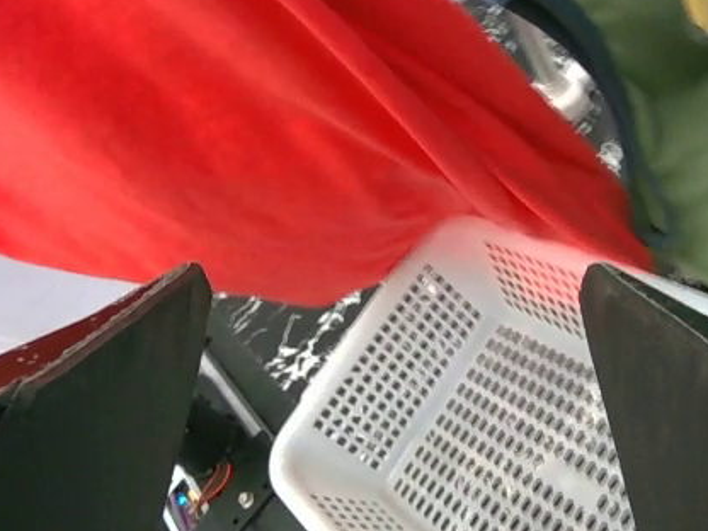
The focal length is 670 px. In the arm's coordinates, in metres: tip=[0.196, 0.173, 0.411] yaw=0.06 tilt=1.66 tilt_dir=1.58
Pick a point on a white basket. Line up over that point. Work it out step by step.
White basket: pixel (445, 458)
Spot straight below the gripper: below the picture
Gap right in the picture ≈ -0.169 m
Gap up in the picture ≈ 0.144 m
Picture right, in the arm's axes = (cos(yaw), sin(yaw)) = (cos(0.06), sin(0.06)) = (0.998, 0.060)
Picture up, in the arm's axes = (-sin(yaw), cos(yaw)) = (-0.060, 0.998)
Move = gap right · picture right + gap up · picture up = -0.169 · (0.998, 0.060) + 0.144 · (-0.060, 0.998) = (-0.177, 0.134) m
New position = tip + move = (0.196, 0.173) + (-0.177, 0.134) = (0.019, 0.307) m
Distance to move = √((-0.177)² + 0.134²) = 0.222 m
Already lined up (within 0.02 m)? 0.222 ≥ 0.02, so no
